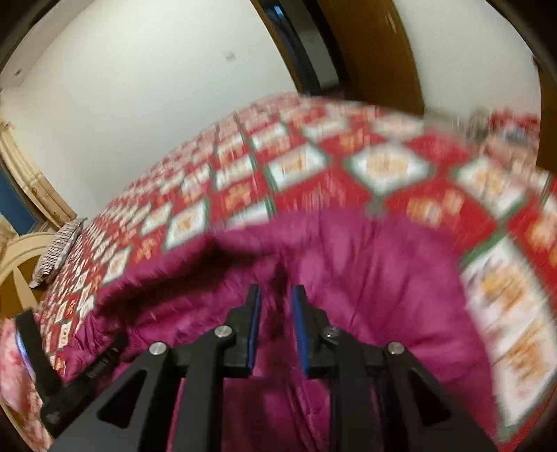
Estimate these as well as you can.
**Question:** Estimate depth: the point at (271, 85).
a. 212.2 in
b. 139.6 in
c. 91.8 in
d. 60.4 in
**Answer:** d

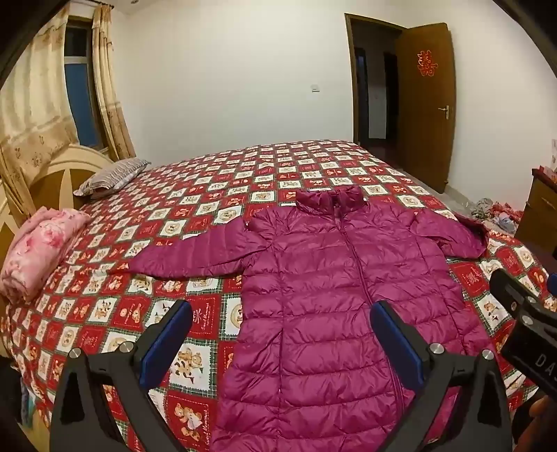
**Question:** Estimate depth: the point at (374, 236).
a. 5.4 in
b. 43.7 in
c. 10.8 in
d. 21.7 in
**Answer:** c

